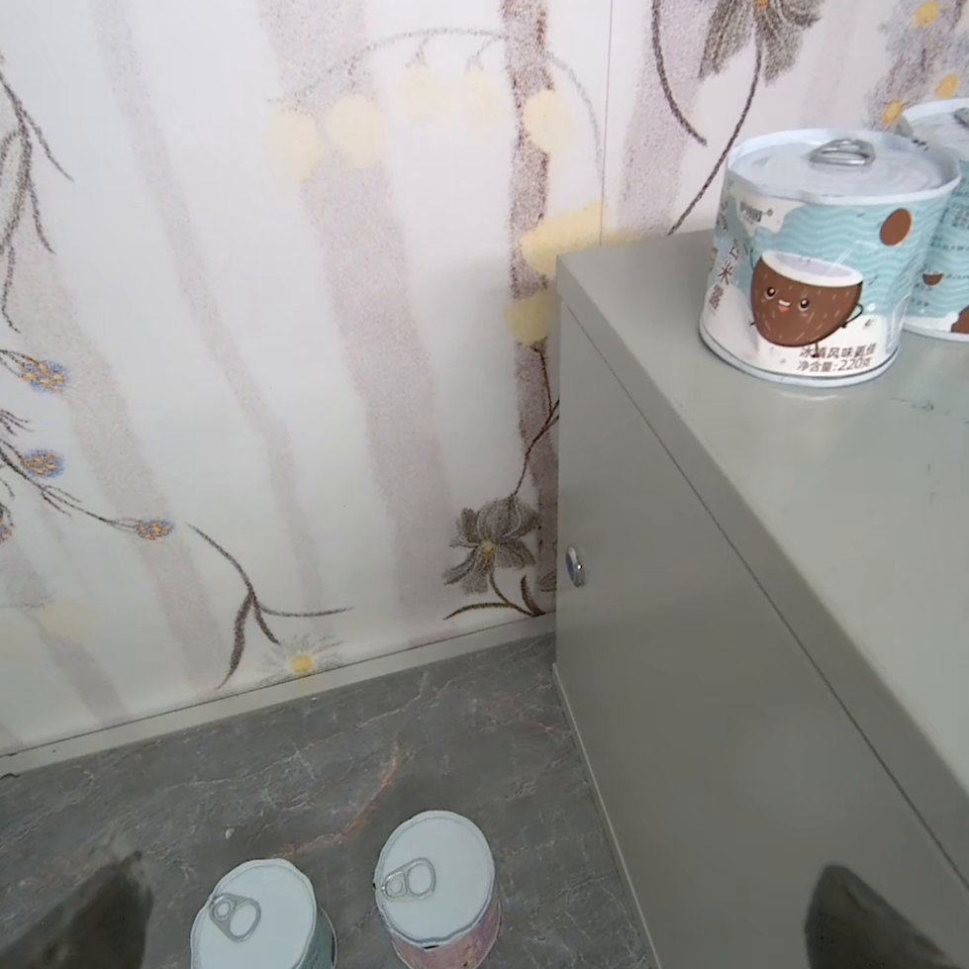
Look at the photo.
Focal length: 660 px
(1) how far left or right do the fingers have to go to be in line with the blue-label can at (x=830, y=198)
Give it in inches. Use signs: + is right.
Solution: +4.5
(2) how far left or right do the fingers have to go to be in line with the pink can at (x=435, y=878)
Give it in inches. Count right as positive.
Solution: -0.8
(3) Does the TCP fall short of the pink can at (x=435, y=878) after 20 in along its heading?
Solution: Nope.
(4) Report the blue-label can at (x=830, y=198)'s offset above or below the gripper's aim line in the tool frame. Give it in inches. Use signs: + is up.
Solution: +3.0
